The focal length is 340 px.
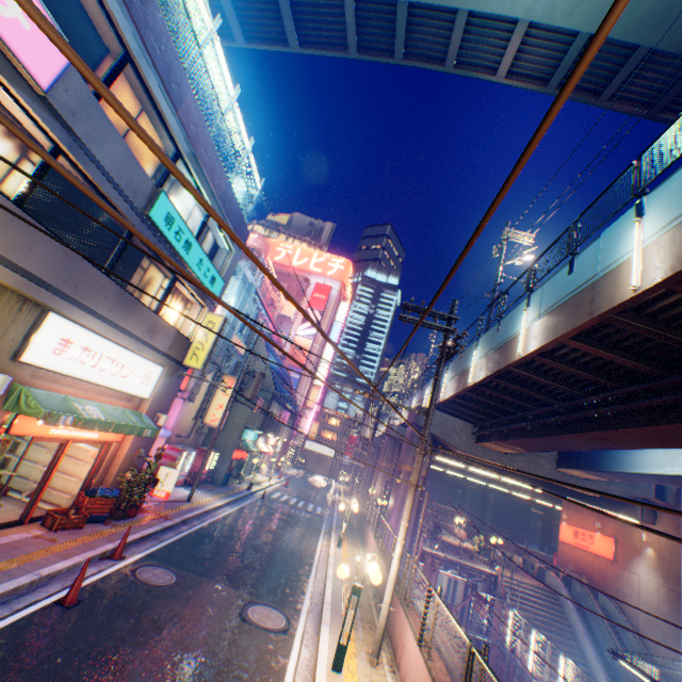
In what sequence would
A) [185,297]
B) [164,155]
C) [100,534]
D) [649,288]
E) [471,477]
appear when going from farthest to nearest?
[471,477], [185,297], [100,534], [649,288], [164,155]

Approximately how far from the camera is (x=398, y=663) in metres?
8.27

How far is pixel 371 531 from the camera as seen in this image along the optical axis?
717 inches

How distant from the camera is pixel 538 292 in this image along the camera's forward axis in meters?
12.1

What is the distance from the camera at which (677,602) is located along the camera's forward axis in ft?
66.7

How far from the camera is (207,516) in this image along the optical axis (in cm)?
1612

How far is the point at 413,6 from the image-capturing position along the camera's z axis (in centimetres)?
1633

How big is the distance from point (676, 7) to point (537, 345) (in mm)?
14032

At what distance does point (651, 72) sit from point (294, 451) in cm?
5553

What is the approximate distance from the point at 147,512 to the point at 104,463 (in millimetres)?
3116

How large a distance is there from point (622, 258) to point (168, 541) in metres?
16.0

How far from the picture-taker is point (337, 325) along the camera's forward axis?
52.4 m

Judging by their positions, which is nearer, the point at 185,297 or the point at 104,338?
the point at 104,338

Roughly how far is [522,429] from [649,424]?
24.9ft

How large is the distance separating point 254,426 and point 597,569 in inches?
1135

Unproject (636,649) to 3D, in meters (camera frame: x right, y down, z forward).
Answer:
(18.52, 19.32, 21.36)

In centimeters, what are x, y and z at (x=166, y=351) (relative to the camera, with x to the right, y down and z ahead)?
(-653, 38, 1277)

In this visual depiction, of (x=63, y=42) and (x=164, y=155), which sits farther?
(x=164, y=155)

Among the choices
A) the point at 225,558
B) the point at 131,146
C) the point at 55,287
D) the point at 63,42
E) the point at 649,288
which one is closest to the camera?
the point at 63,42

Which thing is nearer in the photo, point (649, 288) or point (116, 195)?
point (649, 288)

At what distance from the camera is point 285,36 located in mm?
19375

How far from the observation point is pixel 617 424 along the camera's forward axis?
11414 mm

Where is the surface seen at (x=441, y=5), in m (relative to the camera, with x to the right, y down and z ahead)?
(4.33, -14.40, 14.66)
